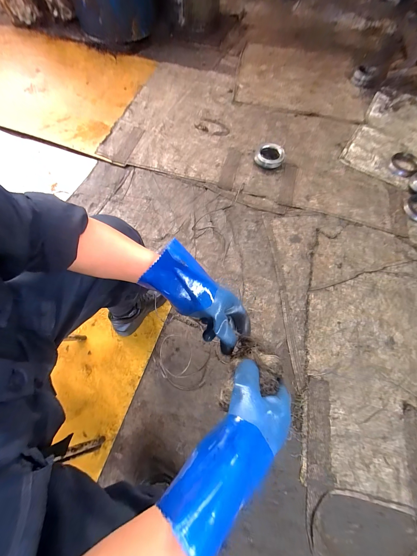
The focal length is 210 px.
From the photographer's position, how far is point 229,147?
1166 mm

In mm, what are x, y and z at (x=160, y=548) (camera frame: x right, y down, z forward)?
(-46, 258, 204)

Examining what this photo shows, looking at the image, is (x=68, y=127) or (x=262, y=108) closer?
(x=68, y=127)

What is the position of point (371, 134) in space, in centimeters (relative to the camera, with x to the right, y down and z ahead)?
(94.6, -83.6, 124.3)

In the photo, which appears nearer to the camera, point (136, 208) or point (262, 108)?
point (136, 208)

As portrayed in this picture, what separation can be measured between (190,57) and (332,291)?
5.848 feet

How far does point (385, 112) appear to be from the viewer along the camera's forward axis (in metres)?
1.381

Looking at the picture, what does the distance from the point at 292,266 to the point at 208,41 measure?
191.4cm

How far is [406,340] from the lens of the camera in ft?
2.650

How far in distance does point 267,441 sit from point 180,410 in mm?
537

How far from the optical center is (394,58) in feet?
5.141

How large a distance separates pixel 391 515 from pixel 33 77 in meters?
2.688

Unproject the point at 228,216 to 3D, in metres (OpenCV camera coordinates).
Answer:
(0.091, -0.282, 0.983)

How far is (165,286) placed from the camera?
0.353 meters

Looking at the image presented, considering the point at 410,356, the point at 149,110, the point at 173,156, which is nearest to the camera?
the point at 410,356

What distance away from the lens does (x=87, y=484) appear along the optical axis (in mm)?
315

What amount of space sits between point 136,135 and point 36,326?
3.929ft

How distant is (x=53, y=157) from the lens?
116.9cm

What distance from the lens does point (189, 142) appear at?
1158mm

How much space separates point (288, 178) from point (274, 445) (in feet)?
3.777

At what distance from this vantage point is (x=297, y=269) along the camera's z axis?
2.976 feet

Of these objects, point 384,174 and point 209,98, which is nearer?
point 384,174

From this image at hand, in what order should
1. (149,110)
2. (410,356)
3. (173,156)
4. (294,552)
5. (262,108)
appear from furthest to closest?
(262,108) > (149,110) > (173,156) > (410,356) > (294,552)
